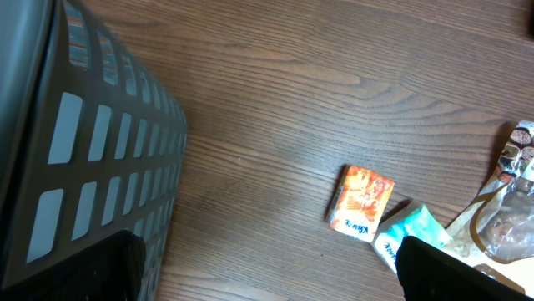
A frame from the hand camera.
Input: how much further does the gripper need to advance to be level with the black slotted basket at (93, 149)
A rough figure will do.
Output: 4 cm
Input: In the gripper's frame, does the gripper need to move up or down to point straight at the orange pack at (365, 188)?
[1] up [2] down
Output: 2
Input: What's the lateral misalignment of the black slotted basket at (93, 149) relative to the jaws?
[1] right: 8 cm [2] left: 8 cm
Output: 2
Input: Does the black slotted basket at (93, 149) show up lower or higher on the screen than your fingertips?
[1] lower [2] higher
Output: 2
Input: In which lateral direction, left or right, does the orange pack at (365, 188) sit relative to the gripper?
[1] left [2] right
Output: 2
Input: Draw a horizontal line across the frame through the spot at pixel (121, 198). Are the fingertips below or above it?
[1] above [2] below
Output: 2
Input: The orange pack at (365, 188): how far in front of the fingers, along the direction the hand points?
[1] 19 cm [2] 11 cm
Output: 1
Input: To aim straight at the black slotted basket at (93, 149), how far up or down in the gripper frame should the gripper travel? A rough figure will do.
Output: Up: 2 cm
